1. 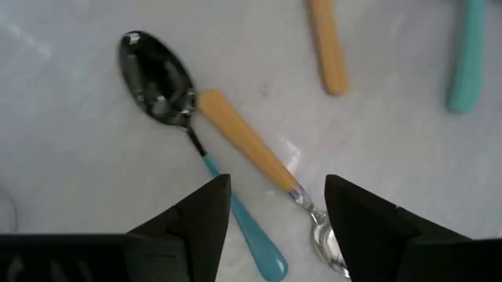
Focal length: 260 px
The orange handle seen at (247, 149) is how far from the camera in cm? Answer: 19.1
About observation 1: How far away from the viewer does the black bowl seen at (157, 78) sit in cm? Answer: 16.8
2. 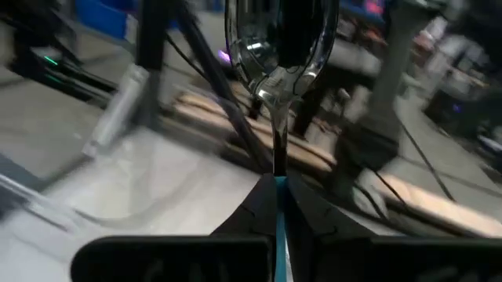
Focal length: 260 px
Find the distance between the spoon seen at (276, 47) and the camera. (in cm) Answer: 9.3
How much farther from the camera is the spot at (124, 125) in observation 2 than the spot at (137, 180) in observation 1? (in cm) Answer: 21.9
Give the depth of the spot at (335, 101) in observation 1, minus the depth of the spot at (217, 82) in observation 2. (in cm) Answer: -16.9
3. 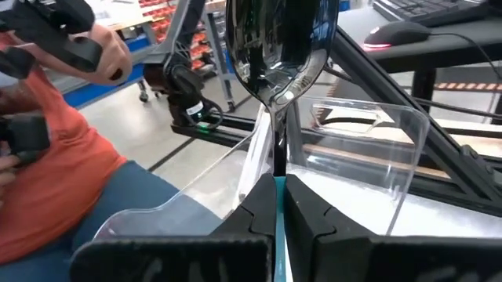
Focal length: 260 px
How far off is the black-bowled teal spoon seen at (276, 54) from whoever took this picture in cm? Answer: 9.6
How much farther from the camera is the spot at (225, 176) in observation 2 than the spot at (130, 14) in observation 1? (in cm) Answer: 22.4
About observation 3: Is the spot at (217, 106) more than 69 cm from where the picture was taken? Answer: No.
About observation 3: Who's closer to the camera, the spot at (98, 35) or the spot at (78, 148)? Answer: spot at (98, 35)
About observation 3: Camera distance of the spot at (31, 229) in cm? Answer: 43.9
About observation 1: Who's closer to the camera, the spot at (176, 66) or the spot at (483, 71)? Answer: spot at (176, 66)
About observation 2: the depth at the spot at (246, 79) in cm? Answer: 9.8
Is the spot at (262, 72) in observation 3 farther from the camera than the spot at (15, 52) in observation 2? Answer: No.
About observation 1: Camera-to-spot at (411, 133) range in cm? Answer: 22.3
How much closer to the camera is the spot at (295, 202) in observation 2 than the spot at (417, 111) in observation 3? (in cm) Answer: 15.9
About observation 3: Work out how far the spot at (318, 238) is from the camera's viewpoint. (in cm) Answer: 5.9
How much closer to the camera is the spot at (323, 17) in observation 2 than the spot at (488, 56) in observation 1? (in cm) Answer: 15.2
